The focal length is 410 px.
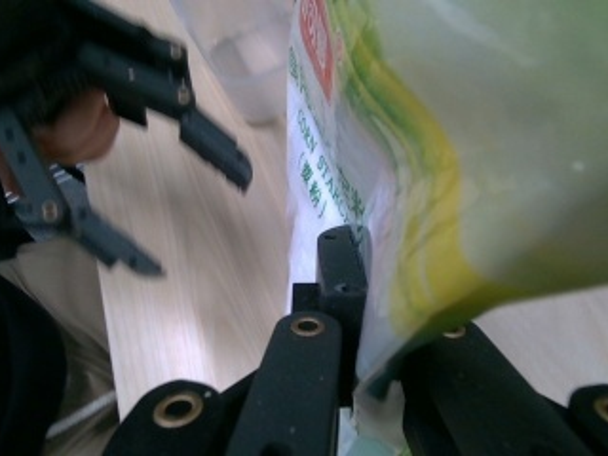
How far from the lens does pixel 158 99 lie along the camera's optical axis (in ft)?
0.593

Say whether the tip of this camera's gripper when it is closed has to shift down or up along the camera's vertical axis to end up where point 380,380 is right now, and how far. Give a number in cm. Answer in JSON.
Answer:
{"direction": "down", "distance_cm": 2.2}

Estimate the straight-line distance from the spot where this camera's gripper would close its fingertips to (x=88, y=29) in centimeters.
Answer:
15.7

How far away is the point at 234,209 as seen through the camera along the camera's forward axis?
0.292m

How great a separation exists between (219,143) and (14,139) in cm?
7.8

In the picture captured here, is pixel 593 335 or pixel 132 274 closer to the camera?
pixel 593 335

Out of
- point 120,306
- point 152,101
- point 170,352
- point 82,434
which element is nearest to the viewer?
point 152,101

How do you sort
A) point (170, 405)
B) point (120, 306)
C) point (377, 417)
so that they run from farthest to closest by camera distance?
point (120, 306) → point (377, 417) → point (170, 405)

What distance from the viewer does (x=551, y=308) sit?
0.719 ft

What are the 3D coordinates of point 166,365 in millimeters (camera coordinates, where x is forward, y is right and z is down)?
(243, -81, 81)

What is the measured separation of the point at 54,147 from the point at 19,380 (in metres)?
0.195

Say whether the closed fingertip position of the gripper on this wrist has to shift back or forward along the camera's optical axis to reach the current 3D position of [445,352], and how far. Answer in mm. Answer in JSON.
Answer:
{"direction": "back", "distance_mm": 48}

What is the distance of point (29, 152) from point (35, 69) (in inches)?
1.42

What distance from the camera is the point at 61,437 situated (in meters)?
0.321

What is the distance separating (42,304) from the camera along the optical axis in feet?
1.236

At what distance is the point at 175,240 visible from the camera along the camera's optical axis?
288 millimetres

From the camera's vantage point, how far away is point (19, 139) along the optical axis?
161 mm

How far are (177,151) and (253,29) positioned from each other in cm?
14.9

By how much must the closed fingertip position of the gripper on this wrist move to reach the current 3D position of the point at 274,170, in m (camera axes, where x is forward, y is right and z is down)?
(0.190, -0.032, -0.049)

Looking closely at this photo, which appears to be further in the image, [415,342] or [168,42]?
[168,42]

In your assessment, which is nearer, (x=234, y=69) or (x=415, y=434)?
(x=415, y=434)

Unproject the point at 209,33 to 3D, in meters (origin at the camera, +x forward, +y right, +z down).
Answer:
(0.379, -0.086, -0.179)

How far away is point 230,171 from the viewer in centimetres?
18.8

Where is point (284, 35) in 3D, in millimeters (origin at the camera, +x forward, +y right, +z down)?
(375, -18, -176)

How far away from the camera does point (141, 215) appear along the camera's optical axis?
0.304m

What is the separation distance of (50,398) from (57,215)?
0.239 metres

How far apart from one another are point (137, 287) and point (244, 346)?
0.286 ft
